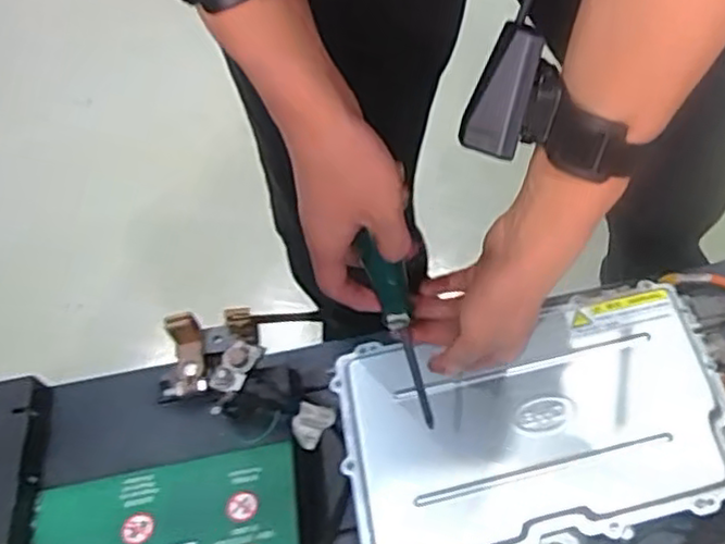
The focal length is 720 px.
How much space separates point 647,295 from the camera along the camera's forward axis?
644 mm

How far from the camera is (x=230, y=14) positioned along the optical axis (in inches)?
14.69

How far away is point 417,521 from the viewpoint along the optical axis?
0.579m

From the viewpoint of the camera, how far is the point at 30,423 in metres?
0.673

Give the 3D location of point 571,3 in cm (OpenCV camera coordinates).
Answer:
(14.2, -18.2, 46.1)

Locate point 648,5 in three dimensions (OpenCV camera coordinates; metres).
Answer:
(0.132, -0.123, 0.308)

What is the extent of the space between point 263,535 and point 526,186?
1.220ft

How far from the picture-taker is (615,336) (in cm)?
62.7

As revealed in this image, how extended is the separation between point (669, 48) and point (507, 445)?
376mm

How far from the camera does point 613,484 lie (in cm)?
56.5

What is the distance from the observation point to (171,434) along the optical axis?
67.4 centimetres

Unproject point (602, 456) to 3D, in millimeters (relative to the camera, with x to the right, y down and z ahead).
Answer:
(200, 152, 574)

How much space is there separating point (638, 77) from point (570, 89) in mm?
37

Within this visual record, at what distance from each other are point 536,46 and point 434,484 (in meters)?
0.371

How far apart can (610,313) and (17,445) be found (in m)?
0.512

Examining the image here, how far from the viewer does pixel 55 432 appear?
0.688 m

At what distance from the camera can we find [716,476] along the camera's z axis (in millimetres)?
559

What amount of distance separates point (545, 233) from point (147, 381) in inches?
17.76
